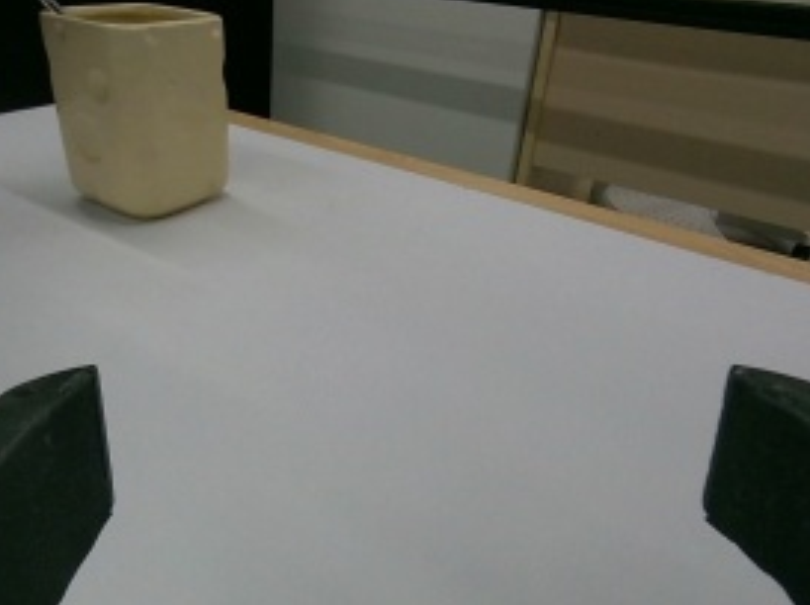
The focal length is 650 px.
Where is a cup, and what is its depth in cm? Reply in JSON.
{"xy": [135, 51], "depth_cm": 33.5}
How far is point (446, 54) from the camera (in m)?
1.48
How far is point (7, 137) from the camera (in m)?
0.52
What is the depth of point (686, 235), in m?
0.47
